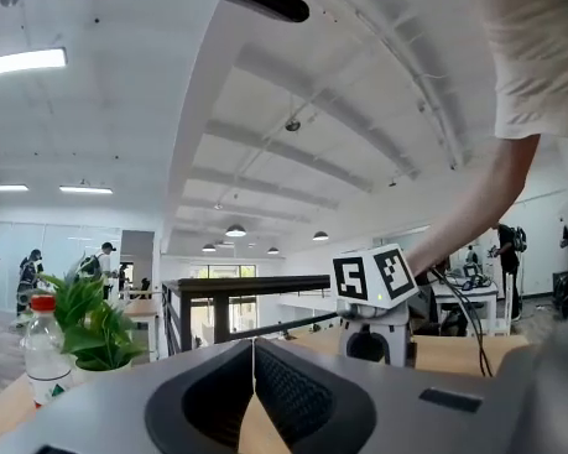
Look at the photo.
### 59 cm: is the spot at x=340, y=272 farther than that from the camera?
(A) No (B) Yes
A

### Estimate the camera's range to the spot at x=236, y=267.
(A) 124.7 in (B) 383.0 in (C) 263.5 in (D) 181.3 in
C

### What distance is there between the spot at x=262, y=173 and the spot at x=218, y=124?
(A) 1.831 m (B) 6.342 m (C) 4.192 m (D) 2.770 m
A

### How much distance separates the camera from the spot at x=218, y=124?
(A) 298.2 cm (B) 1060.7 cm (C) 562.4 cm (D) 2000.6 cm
A

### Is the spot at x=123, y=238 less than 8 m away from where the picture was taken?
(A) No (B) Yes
B

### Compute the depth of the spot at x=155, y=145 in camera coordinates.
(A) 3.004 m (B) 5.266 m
A

